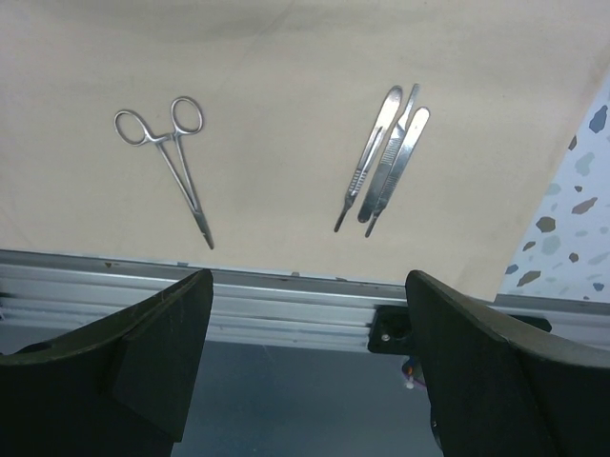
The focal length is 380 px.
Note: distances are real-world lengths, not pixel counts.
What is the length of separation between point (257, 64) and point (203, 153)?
0.08 m

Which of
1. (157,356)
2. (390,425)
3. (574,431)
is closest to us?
(574,431)

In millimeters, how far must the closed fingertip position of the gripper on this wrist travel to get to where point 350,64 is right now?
185

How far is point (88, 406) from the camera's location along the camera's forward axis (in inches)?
2.65

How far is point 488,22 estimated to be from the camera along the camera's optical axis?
25.2 cm

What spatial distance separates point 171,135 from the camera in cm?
29.6

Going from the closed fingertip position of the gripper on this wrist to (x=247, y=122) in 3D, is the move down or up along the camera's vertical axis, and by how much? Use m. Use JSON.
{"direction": "up", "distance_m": 0.105}

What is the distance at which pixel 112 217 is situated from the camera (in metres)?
0.34

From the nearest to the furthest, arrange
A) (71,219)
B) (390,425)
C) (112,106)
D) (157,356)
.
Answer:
1. (157,356)
2. (112,106)
3. (71,219)
4. (390,425)

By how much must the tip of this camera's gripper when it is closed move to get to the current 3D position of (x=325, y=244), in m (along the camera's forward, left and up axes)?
(0.209, -0.014, 0.009)

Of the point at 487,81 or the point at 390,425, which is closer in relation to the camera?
the point at 487,81

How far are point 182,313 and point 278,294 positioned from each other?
0.936ft

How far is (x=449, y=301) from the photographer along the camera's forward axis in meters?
0.11

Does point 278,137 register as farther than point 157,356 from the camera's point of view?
Yes

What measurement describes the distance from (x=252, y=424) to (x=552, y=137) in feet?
1.68

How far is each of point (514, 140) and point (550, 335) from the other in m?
0.26

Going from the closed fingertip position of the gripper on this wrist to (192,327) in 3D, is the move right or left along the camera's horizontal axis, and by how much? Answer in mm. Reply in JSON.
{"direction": "left", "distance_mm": 38}

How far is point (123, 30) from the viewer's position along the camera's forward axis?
25.4cm

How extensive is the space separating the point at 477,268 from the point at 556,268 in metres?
0.08

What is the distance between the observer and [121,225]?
1.132 ft

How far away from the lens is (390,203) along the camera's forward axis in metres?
0.33

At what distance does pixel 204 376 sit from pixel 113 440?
17.04 inches

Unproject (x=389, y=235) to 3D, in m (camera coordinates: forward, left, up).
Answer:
(0.353, -0.072, -0.001)

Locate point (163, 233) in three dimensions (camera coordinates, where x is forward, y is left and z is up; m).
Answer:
(0.351, 0.140, 0.001)

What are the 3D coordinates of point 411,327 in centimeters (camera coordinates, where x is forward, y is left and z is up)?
(41.7, -11.0, -10.3)

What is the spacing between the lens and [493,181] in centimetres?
32.1

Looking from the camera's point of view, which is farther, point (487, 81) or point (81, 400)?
point (487, 81)
